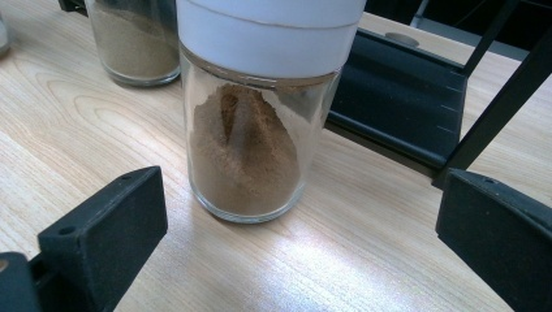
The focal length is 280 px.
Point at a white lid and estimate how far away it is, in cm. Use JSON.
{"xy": [268, 38], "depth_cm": 7.4}
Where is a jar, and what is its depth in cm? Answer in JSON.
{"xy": [133, 24], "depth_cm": 17.7}
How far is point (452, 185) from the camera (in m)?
0.084
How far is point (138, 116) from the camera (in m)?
0.188
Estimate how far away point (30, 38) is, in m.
0.243
